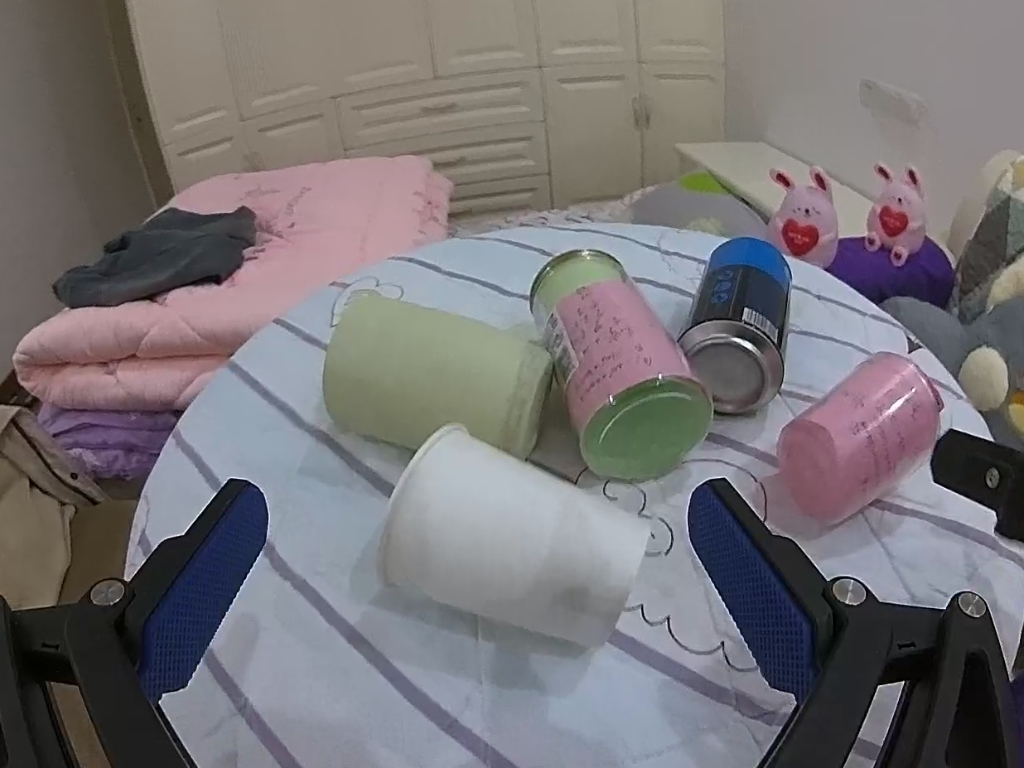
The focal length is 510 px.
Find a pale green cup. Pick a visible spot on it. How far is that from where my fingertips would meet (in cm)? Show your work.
Where the fingertips would meet: pixel (473, 468), depth ≈ 13.1 cm
Pale green cup: pixel (429, 375), depth ≈ 23.4 cm
Forward = object depth − fingertip depth = 23.4 − 13.1 = 10.3 cm
Right of the fingertips ≈ -2.0 cm
Down from the fingertips ≈ -1.6 cm
Total distance = √(forward² + right² + down²) = √(10.3² + (-2.0)² + (-1.6)²) = 10.6 cm
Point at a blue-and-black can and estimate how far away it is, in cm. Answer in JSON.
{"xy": [738, 319], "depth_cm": 23.3}
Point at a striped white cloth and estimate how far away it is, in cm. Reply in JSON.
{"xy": [403, 745], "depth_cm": 13.8}
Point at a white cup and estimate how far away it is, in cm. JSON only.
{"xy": [510, 544], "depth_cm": 15.5}
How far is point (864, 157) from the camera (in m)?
1.049
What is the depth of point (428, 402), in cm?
23.2
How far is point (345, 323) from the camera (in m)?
0.250
